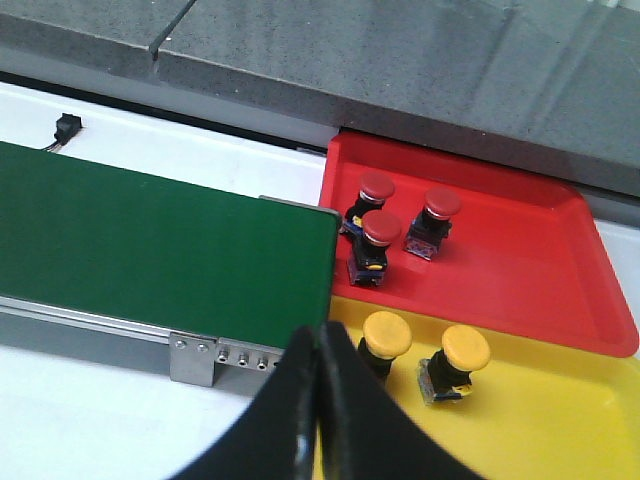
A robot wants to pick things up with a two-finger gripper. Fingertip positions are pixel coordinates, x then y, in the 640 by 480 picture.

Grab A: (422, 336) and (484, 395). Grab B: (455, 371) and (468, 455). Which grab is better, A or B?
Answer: A

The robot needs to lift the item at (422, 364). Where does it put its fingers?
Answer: [[423, 340], [484, 390]]

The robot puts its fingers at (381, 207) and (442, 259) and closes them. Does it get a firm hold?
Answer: No

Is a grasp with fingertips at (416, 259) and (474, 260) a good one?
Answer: No

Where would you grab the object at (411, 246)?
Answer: [[407, 208], [460, 232]]

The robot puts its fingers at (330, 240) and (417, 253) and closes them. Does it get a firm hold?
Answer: Yes

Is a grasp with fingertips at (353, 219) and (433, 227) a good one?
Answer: No

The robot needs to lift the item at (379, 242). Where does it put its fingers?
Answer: [[344, 234], [402, 257]]

